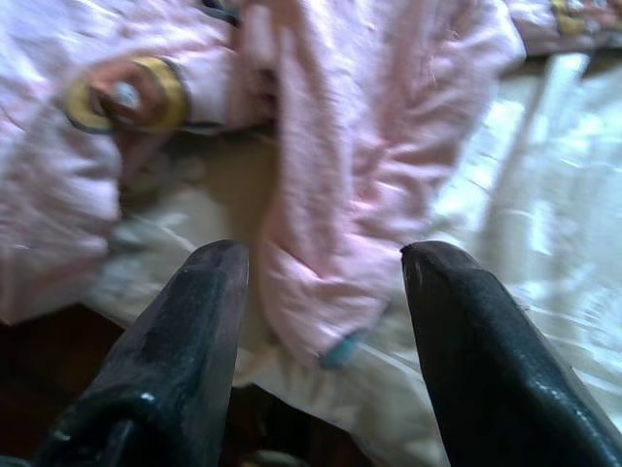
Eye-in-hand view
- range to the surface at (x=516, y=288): 0.26 meters
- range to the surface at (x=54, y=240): 0.24 meters
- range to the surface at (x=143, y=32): 0.27 meters
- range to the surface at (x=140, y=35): 0.26 meters
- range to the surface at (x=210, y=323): 0.06 meters
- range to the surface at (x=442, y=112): 0.23 meters
